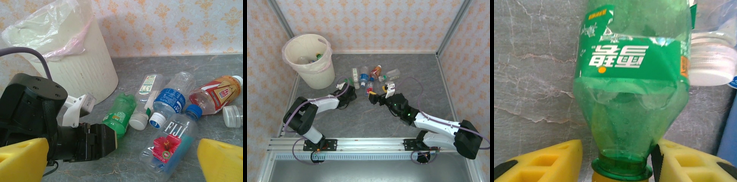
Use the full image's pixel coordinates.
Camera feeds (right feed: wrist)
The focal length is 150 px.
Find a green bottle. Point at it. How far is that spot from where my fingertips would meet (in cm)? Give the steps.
Where the fingertips would meet: at (615, 146), depth ≈ 9.4 cm
Green bottle: at (630, 76), depth ≈ 6.5 cm
Forward = object depth - fingertip depth = 6.5 - 9.4 = -2.9 cm
Right of the fingertips ≈ 0.6 cm
Down from the fingertips ≈ -4.1 cm
Distance = √(forward² + right² + down²) = √((-2.9)² + 0.6² + (-4.1)²) = 5.1 cm
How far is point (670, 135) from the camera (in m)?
0.127
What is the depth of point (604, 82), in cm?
6.5
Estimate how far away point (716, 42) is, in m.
0.094
